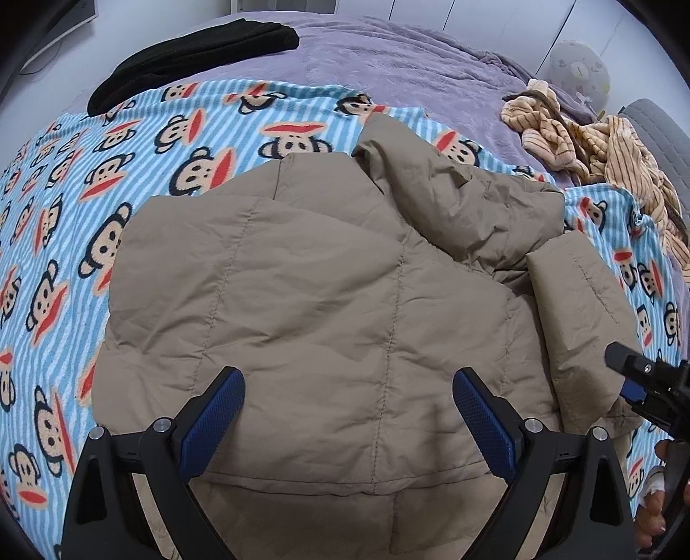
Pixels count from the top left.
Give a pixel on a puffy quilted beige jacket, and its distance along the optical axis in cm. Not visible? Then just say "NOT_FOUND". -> (327, 301), 14.5 cm
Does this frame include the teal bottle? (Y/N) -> N
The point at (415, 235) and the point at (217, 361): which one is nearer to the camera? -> the point at (217, 361)
